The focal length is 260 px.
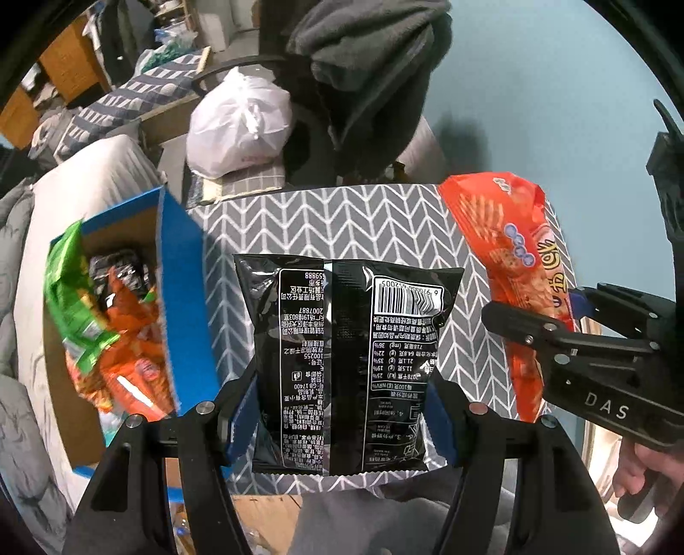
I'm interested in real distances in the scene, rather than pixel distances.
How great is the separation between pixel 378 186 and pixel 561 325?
297 mm

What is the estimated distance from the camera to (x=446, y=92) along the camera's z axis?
571 mm

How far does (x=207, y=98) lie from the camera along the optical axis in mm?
423

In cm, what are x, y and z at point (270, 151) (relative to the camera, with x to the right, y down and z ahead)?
(-15.4, -30.2, 51.2)

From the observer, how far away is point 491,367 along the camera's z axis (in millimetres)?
296

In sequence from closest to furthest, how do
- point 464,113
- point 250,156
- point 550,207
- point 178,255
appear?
point 178,255 < point 550,207 < point 250,156 < point 464,113

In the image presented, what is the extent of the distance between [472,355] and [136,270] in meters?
0.445

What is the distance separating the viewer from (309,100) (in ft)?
2.031

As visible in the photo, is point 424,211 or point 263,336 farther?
point 424,211

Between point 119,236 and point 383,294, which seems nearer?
point 383,294

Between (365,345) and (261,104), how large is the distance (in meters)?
0.578

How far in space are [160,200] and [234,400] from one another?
8.29 inches

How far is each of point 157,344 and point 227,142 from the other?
430 mm

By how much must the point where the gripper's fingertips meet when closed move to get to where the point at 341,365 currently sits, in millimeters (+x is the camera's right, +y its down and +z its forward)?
(1, -6, -36)

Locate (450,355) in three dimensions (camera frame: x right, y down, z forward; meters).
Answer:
(0.135, 0.083, 0.296)

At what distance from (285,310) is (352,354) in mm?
29

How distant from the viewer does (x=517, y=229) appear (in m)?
0.102

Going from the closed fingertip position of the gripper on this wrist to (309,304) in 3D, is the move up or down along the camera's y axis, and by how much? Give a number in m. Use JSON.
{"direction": "up", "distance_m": 0.029}

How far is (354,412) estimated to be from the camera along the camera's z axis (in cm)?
9.5

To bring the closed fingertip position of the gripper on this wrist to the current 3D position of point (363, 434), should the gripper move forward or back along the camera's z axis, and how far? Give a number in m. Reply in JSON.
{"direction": "back", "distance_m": 0.036}

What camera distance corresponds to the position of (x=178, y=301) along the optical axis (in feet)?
0.680

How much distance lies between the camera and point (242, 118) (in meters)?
0.440

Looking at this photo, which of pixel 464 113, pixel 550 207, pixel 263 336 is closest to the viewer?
pixel 263 336

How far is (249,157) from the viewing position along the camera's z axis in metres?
0.488

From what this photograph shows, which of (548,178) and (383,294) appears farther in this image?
(548,178)

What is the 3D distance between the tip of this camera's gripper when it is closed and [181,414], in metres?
0.140

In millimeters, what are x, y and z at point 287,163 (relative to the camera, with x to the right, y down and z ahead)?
(-129, -301, 577)
